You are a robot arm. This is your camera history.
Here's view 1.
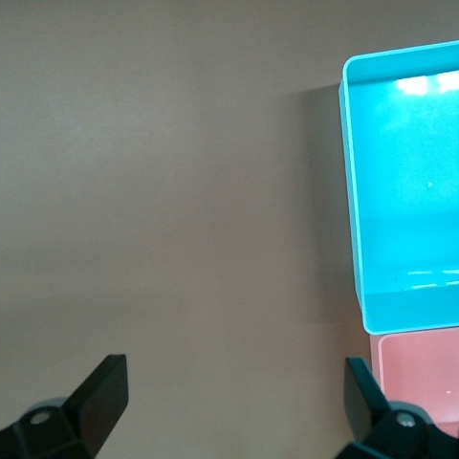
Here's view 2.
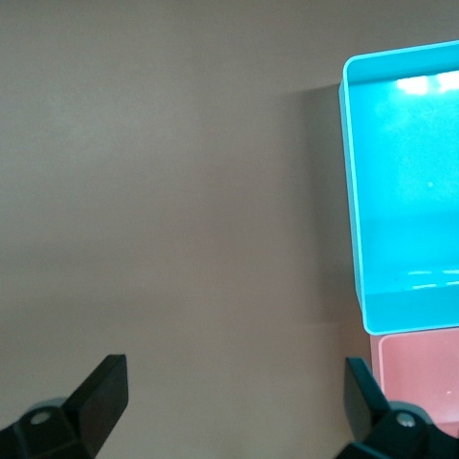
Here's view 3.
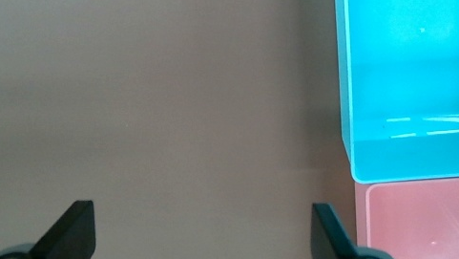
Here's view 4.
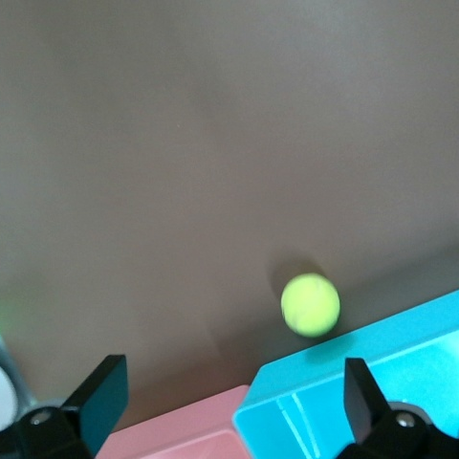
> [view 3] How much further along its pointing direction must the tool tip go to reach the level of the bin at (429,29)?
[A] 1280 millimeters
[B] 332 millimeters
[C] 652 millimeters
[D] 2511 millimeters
[B]
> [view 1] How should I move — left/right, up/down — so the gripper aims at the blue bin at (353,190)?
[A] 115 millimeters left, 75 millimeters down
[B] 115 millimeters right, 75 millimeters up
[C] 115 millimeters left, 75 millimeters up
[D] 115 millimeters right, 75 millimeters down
[B]
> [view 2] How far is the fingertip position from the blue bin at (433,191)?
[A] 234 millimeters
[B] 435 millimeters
[B]
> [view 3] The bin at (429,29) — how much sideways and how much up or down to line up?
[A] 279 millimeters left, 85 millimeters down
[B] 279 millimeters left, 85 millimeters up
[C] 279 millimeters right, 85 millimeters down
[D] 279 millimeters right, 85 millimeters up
[D]
